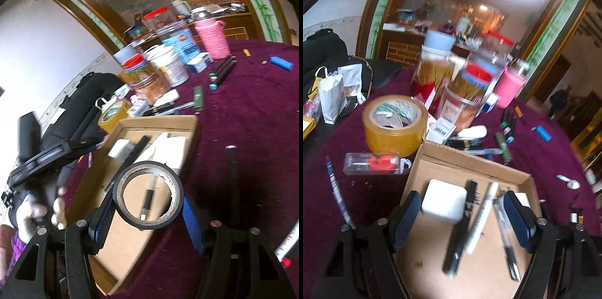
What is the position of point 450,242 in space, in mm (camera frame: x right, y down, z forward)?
(-4, 117, 150)

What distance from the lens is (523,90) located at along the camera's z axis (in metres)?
1.21

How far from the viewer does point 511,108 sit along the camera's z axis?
0.50 meters

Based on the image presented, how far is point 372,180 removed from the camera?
0.561 ft

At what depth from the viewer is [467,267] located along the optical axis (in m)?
0.13

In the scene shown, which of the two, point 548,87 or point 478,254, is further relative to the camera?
point 548,87

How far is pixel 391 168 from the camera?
0.19 meters

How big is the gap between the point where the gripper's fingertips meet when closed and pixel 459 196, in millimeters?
45

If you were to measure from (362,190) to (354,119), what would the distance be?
14.7cm

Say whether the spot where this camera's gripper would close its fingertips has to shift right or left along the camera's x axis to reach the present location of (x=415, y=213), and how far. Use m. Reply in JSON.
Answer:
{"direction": "left", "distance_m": 0.036}

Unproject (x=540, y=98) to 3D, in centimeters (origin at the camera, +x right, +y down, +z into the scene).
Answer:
(310.2, -188.3, 409.8)

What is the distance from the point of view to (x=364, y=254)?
5.1 centimetres

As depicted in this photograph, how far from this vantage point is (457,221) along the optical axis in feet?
0.51

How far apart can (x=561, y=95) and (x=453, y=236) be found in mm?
3458

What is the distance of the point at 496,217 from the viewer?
0.19m

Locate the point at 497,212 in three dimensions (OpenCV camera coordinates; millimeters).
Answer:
(70, 99, 198)

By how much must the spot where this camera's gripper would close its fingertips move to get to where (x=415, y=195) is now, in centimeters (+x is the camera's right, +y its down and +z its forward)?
(-3.7, -0.5, -2.9)

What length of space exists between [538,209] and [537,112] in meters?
0.63

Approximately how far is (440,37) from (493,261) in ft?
1.37

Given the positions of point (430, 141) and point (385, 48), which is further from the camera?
point (385, 48)

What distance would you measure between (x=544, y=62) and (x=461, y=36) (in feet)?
2.54

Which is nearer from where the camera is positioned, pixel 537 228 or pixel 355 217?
pixel 537 228

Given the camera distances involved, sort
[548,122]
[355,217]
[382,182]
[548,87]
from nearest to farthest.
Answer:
[355,217]
[382,182]
[548,122]
[548,87]

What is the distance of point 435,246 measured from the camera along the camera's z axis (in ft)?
0.47

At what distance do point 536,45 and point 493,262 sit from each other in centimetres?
148.0

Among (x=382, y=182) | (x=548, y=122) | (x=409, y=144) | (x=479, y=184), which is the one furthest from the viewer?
(x=548, y=122)

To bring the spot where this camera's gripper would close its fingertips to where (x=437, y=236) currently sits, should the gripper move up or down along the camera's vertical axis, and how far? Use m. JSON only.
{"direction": "down", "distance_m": 0.068}
